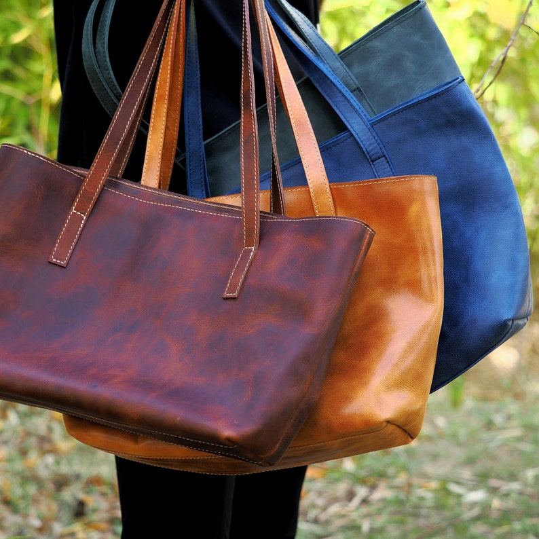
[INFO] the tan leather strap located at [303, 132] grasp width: 21 mm
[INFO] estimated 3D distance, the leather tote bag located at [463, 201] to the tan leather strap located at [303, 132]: 201 mm
